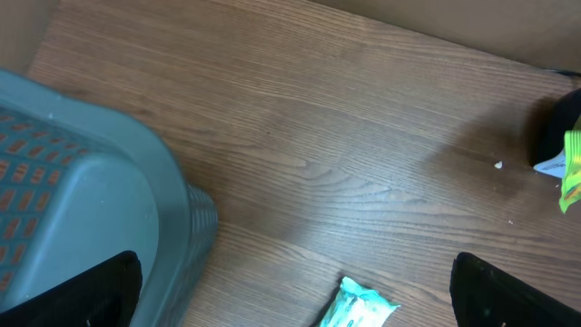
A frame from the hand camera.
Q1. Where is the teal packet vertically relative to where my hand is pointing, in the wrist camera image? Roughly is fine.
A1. down 27 centimetres

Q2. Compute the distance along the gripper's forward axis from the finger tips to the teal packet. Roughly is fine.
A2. 19 centimetres

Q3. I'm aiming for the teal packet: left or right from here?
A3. right

